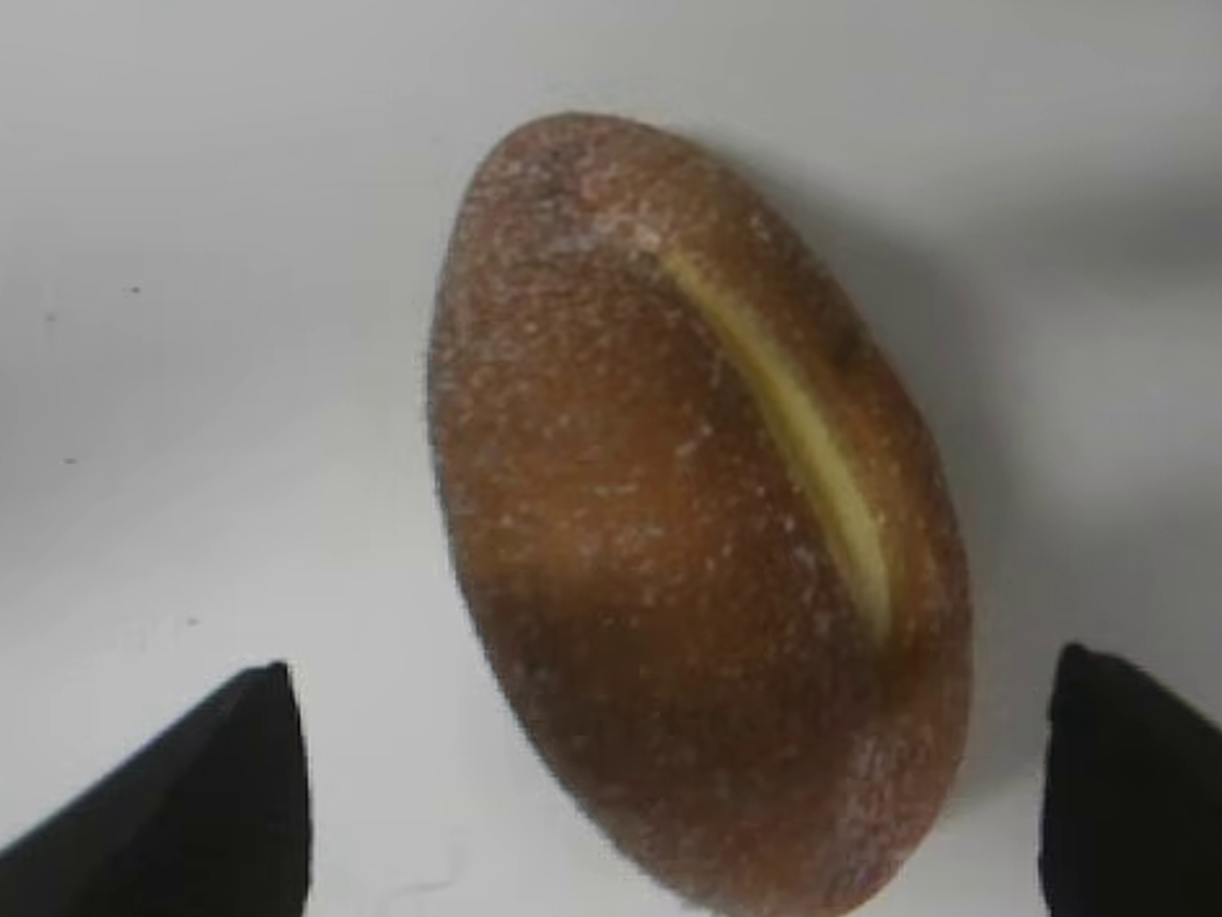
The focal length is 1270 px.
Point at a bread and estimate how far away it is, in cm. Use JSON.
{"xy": [708, 547], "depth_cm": 14.2}
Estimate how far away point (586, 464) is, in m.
0.145
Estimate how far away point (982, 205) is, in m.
0.205
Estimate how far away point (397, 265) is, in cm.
20.9
